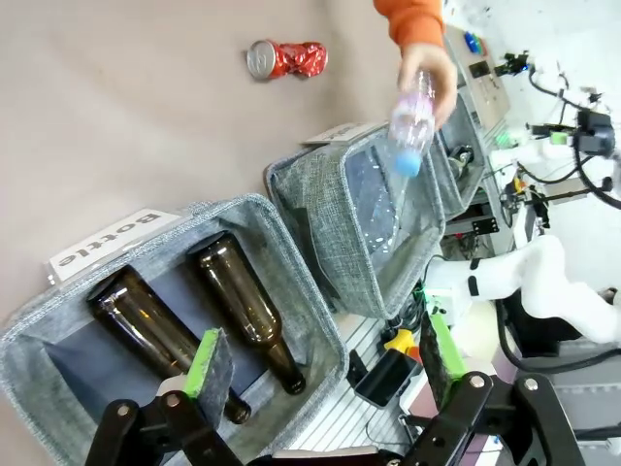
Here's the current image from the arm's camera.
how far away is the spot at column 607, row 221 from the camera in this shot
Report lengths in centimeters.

That's 236.0 cm.

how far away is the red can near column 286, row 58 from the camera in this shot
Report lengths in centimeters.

That's 41.9 cm.

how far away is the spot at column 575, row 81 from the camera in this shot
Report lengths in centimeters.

That's 212.7 cm.

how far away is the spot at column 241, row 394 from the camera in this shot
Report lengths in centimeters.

That's 36.1 cm.

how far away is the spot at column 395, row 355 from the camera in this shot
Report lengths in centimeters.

That's 70.7 cm.

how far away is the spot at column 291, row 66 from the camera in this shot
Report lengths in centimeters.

That's 43.7 cm.

